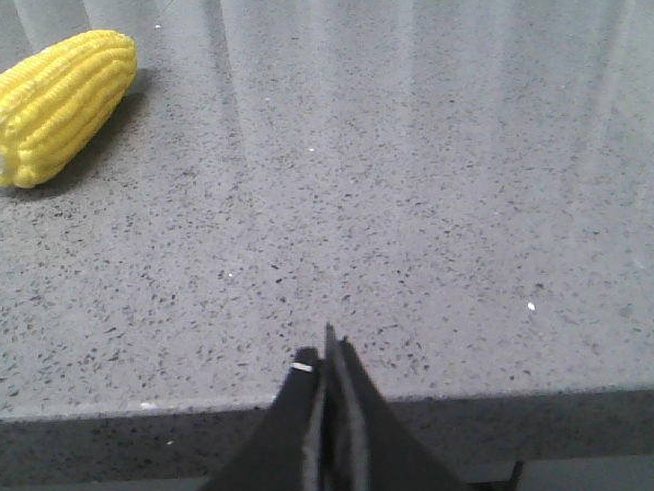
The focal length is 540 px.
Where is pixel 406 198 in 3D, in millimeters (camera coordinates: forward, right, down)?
(252, 37, -22)

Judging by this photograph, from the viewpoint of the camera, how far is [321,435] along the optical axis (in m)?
0.084

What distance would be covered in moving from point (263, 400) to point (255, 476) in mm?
98

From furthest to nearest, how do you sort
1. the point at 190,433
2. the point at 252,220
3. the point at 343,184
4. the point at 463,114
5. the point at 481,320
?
the point at 463,114 > the point at 343,184 > the point at 252,220 > the point at 481,320 > the point at 190,433

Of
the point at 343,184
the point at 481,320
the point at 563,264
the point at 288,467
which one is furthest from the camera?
the point at 343,184

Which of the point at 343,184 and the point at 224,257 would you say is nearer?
the point at 224,257

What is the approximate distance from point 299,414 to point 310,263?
13.3 cm

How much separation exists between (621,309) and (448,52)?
28.0cm

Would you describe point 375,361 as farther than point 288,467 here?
Yes

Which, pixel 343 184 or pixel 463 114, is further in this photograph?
pixel 463 114

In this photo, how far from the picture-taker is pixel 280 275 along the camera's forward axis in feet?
0.693

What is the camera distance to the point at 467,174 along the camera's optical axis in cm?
26.7

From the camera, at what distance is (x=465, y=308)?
19.3cm

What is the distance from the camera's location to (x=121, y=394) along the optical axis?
170 mm

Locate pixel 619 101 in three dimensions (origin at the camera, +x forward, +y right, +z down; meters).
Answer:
(0.328, 0.175, -0.086)

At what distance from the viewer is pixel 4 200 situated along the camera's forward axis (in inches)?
10.49

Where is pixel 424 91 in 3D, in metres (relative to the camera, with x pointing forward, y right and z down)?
(0.354, 0.064, -0.101)

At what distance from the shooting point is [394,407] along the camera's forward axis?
0.166 metres

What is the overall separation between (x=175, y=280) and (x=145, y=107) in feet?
0.605

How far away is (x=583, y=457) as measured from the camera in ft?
0.591

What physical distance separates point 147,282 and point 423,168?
14.5 cm

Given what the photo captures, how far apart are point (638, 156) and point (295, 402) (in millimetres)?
255

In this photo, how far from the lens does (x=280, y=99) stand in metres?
0.354
